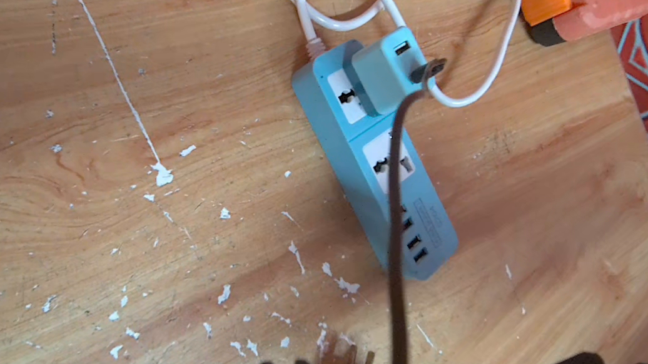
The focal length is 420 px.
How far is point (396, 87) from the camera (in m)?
0.248
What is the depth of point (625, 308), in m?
0.421
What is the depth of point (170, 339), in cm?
23.6
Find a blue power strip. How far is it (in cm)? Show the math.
Location: (351, 129)
Endpoints: (322, 55), (431, 274)
Apparent span = √((431 − 322)² + (274 − 55)²) = 245 px
Physical span ≈ 15.6 cm
Distance from the camera = focal length × physical span ÷ apparent span = 420 × 15.6 ÷ 245 = 26.7 cm
